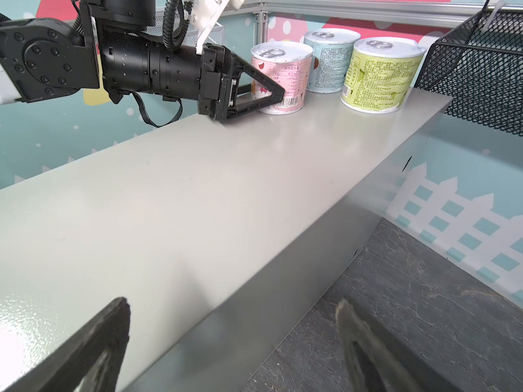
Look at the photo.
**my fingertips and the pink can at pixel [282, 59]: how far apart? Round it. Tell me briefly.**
About 25 cm.

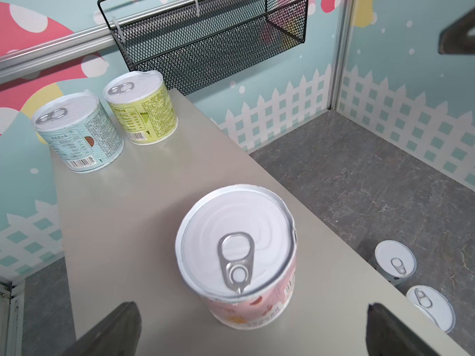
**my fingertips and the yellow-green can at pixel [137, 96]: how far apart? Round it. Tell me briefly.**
About 27 cm.

